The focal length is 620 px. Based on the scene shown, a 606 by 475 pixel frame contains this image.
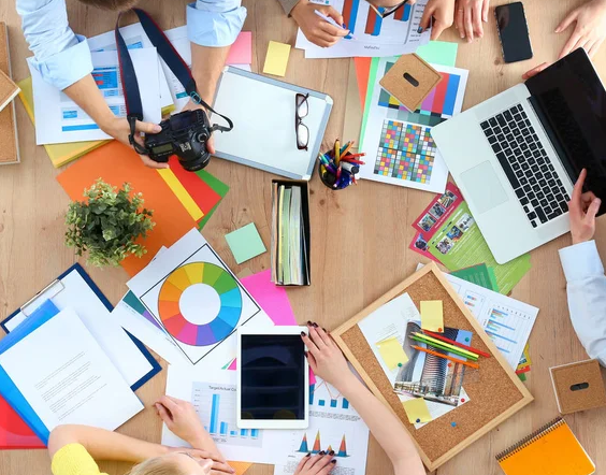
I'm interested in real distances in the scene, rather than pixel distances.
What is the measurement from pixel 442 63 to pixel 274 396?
3.05ft

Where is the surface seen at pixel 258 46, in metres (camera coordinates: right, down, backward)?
(-0.11, -0.49, -1.58)

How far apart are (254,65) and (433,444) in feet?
3.41

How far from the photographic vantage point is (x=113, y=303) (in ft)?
5.07

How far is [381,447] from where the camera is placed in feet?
4.88

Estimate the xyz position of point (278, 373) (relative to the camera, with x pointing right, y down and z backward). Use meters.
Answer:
(-0.06, 0.33, -1.52)

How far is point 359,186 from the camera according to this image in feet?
5.06

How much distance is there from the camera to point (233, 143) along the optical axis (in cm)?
155

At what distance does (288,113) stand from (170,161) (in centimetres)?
32

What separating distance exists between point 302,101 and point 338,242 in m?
0.36

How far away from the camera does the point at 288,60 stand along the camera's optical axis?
157cm

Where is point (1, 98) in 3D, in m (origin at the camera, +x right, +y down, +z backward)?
(-0.76, -0.35, -1.55)

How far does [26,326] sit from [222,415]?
1.75 ft

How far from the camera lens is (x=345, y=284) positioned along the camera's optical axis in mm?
1536

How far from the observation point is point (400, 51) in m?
1.56

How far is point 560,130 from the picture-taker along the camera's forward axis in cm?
146

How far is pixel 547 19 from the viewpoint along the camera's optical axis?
61.4 inches

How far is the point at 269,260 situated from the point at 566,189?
738 millimetres
